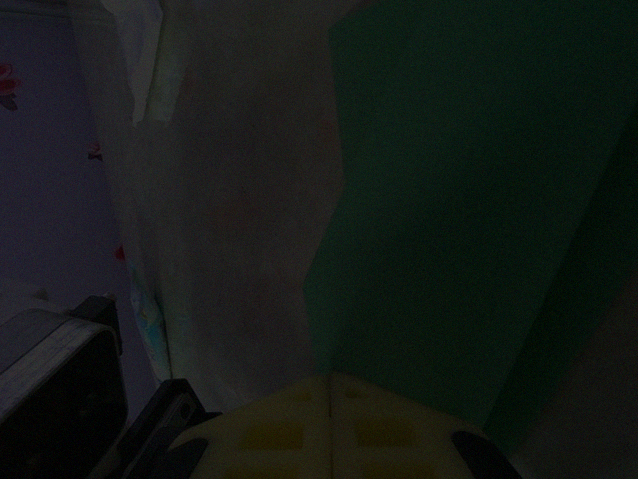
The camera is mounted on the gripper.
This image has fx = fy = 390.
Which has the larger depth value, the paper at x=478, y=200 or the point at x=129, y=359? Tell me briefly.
Probably the point at x=129, y=359.

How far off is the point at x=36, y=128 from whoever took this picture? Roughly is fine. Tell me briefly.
About 60cm.

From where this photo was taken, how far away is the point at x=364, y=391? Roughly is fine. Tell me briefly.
Roughly 8cm from the viewpoint.

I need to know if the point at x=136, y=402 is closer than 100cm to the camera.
Yes

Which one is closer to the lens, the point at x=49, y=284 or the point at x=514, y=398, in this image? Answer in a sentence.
The point at x=514, y=398 is in front.

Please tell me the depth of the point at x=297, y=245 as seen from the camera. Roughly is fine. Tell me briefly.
About 14cm from the camera.

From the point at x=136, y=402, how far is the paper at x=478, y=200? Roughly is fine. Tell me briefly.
~72cm

